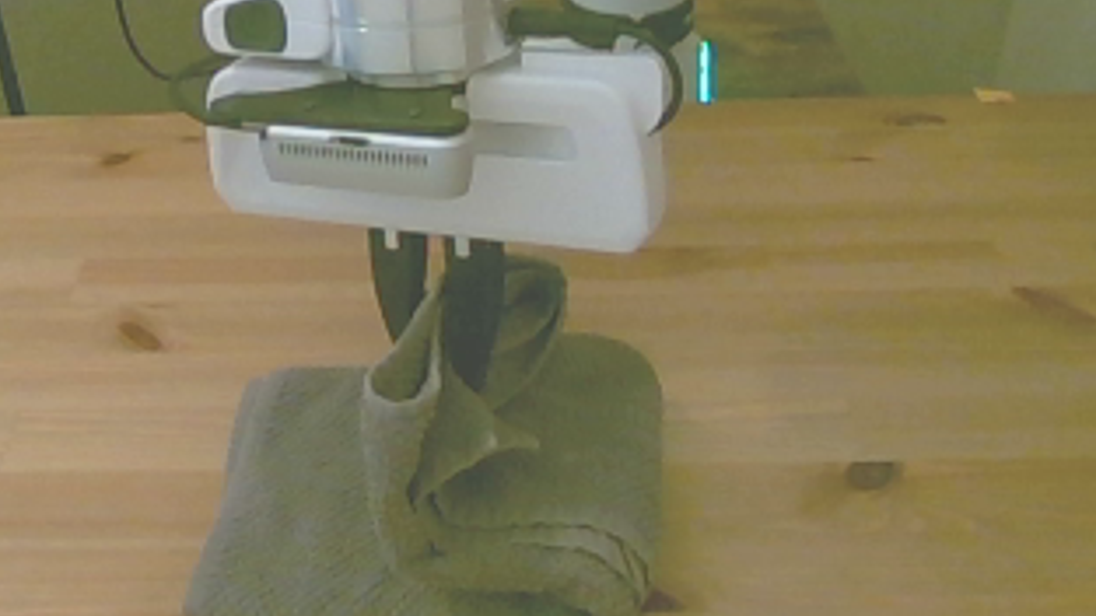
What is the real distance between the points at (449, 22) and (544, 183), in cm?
7.8
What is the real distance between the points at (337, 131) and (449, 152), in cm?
5.2
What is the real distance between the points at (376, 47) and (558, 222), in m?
0.104
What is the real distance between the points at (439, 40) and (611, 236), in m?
0.105
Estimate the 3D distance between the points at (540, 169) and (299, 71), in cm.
10.7
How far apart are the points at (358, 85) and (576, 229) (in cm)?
10.6
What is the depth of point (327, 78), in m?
0.574
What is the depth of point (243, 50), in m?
0.571
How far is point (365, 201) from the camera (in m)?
0.594
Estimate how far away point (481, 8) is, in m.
0.534
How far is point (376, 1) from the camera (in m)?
0.525
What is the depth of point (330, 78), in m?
0.575
